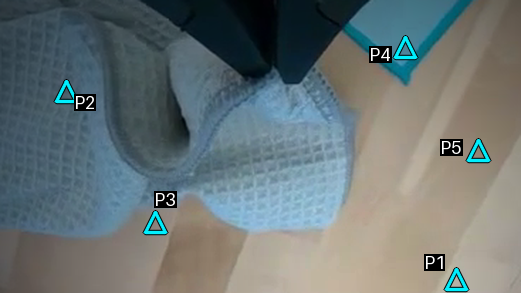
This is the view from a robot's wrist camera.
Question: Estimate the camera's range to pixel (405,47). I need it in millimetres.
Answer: 261 mm.

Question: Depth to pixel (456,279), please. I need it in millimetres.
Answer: 309 mm.

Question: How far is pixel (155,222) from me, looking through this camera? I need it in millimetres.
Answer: 314 mm.

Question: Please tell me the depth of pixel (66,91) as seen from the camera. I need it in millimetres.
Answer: 262 mm.

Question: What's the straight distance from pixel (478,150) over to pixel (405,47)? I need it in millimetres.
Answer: 83 mm.

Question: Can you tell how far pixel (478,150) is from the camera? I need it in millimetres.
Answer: 277 mm.

